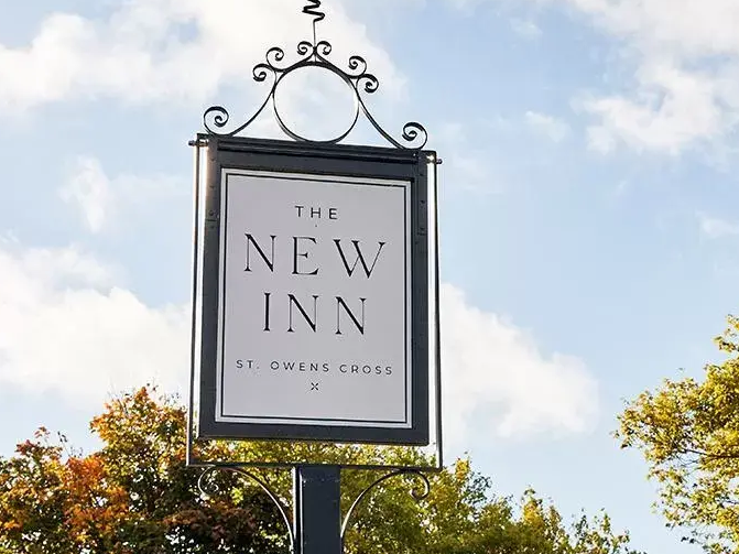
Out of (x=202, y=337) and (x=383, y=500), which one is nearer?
(x=202, y=337)

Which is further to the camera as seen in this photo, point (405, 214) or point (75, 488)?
point (75, 488)

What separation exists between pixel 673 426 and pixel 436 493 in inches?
240

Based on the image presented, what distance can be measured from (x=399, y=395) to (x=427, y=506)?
19.8 meters

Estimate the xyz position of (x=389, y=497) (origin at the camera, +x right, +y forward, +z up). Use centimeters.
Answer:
(33, 2654, -358)

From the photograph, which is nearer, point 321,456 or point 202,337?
point 202,337

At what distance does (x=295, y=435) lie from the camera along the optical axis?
748 centimetres

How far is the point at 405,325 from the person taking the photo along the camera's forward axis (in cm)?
758

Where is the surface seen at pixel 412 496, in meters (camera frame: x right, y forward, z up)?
(0.72, 26.98, -3.62)

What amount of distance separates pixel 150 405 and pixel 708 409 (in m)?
9.33

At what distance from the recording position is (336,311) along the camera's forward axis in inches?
298

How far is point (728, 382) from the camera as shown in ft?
71.8

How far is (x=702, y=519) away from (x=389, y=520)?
5920mm

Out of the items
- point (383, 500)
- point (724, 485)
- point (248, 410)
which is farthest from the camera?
point (383, 500)

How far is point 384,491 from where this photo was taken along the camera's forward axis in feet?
87.5

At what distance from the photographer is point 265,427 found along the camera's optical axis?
740 cm

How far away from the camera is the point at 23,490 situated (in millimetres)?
25368

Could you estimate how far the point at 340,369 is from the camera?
748cm

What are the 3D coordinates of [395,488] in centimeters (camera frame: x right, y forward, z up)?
(44, 2659, -344)

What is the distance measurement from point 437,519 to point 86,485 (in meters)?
5.71

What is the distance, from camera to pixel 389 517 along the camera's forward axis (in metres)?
26.5

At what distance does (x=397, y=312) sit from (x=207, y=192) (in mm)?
1038

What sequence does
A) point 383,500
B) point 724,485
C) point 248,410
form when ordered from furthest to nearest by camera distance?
1. point 383,500
2. point 724,485
3. point 248,410
